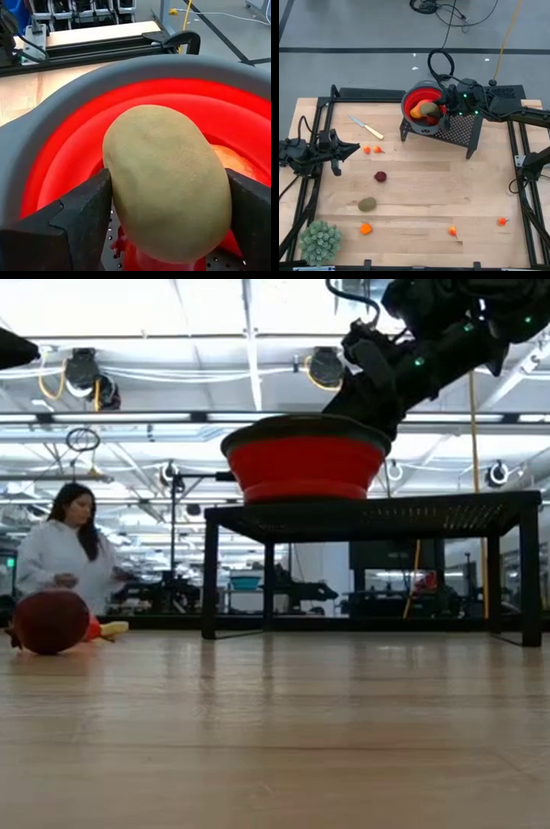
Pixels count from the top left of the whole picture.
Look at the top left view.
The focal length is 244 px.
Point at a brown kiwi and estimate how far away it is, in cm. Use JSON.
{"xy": [167, 191], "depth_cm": 8.3}
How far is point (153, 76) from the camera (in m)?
0.18
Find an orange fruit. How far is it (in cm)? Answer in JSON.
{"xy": [236, 162], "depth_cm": 15.4}
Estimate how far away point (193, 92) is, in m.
0.19
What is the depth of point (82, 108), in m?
0.16
